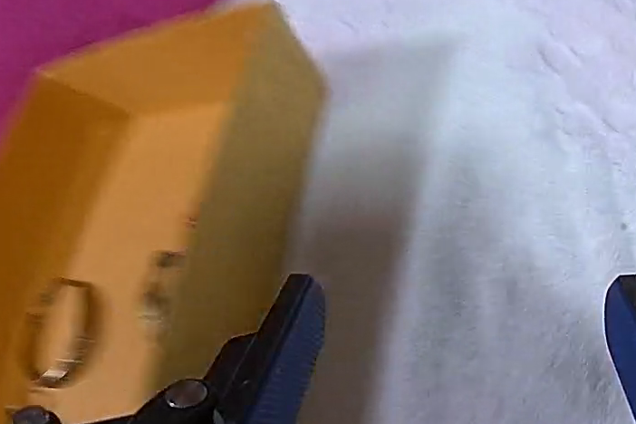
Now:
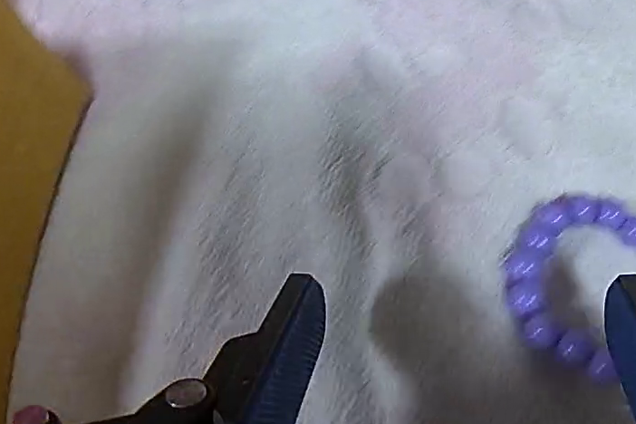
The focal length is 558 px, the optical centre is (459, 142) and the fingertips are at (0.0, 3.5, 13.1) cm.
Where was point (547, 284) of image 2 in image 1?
out of view
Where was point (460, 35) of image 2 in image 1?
[605, 32]
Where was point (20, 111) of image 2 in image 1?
[290, 94]
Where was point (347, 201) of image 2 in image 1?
[548, 135]
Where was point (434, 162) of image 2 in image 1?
[601, 109]
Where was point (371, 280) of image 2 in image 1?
[570, 179]
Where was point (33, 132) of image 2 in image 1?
[298, 110]
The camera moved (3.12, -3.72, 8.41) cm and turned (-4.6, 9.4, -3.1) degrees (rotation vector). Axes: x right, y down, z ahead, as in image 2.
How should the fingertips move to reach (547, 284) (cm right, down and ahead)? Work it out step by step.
Match in image 1: out of view, so can't triangulate
Depth ≈ 14.1 cm
Right of the camera = (x - centre x) * depth / focal length = (547 - 459) * 14.1 / 558 = 2.2 cm
Down from the camera = (y - centre y) * depth / focal length = (284 - 142) * 14.1 / 558 = 3.6 cm
From the fingertips = (right, down, depth) - fingertips = (2.2, 3.6, 14.1) - (0.0, 3.5, 13.1) = (2.2, 0.1, 1.0) cm
Would the fingertips close on that exact spot? maybe
